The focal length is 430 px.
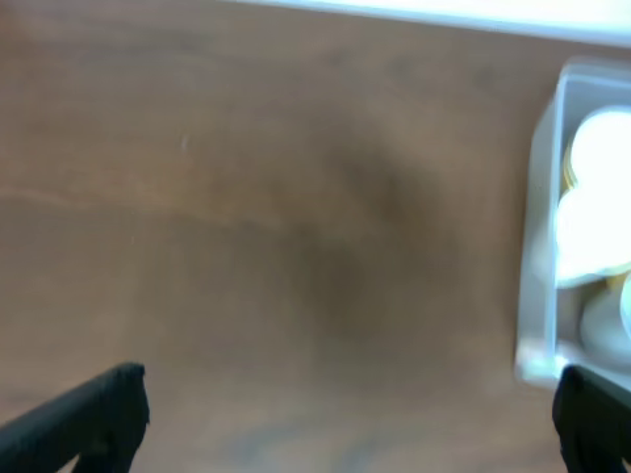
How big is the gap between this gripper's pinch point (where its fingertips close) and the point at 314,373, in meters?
0.32

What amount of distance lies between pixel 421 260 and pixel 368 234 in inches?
2.45

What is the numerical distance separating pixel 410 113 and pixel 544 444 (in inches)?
15.06

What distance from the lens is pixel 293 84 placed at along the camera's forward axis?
539 millimetres

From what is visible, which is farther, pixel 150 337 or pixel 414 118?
pixel 414 118

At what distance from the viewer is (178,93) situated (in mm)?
535

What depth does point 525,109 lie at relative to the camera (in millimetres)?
519

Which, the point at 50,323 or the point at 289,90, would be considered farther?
the point at 289,90

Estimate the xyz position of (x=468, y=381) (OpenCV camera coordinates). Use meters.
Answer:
(0.146, 0.138, 0.395)

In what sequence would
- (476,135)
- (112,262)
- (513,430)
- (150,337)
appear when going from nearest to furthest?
(513,430) < (150,337) < (112,262) < (476,135)

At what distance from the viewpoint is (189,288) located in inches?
17.23

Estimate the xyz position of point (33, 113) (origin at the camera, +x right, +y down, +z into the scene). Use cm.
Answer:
(-33.4, -14.6, 52.7)

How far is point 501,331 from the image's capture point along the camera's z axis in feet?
1.35

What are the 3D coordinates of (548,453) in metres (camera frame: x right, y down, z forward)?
(0.211, 0.197, 0.368)

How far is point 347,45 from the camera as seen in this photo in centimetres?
56.4

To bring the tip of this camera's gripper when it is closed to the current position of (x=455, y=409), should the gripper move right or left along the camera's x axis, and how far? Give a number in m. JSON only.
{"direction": "right", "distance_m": 0.124}

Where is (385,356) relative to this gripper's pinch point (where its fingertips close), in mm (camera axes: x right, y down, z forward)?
(62, 82, 311)

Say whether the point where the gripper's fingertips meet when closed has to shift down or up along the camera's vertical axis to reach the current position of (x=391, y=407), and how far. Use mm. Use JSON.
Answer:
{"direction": "down", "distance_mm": 124}

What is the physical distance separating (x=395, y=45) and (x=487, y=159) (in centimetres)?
20.4

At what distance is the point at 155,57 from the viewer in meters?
0.56

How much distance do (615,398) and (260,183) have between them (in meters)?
0.44

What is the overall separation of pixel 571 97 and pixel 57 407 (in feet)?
1.70

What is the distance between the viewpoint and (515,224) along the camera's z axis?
458 mm

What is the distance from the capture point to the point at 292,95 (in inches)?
20.94

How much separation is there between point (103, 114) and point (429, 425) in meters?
0.50

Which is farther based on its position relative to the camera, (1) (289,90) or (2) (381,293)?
(1) (289,90)

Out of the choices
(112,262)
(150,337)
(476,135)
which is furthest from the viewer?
(476,135)
